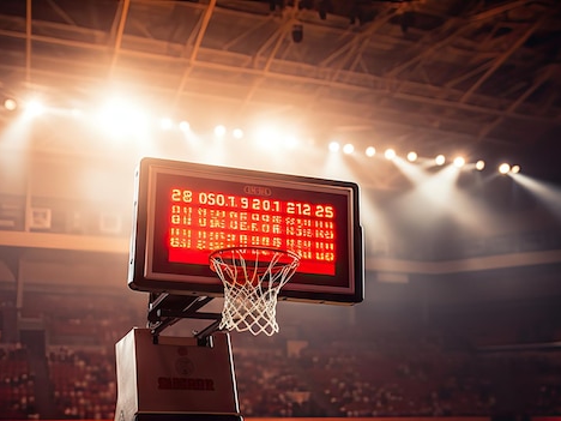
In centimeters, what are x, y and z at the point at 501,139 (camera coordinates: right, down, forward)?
(477, -153, 1538)

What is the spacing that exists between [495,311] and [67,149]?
36.3 feet

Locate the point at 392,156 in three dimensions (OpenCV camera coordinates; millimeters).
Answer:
(2337, -1125, 14864)

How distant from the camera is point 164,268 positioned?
3.72 meters

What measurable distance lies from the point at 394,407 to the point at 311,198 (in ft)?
40.1

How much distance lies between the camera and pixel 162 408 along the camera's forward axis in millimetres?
4067

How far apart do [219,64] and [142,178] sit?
8671 millimetres

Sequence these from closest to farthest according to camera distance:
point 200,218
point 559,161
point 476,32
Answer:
point 200,218
point 476,32
point 559,161

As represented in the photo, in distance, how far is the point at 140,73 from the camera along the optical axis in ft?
40.5

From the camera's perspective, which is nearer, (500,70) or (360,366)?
(500,70)

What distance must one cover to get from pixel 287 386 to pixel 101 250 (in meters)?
5.03

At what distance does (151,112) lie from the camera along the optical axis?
13.3 meters

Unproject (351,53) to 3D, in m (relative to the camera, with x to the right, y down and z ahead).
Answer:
(1.18, -2.61, 11.83)

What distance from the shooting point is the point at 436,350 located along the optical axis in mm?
17520

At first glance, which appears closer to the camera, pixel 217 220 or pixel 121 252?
pixel 217 220

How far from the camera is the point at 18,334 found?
50.1 feet

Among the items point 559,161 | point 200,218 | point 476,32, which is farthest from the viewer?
point 559,161

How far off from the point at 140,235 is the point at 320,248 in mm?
1074

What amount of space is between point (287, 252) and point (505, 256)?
1462 centimetres

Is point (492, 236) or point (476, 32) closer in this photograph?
point (476, 32)

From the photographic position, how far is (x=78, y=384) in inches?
557

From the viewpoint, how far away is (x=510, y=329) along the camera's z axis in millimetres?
17560

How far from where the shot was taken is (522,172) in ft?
52.7
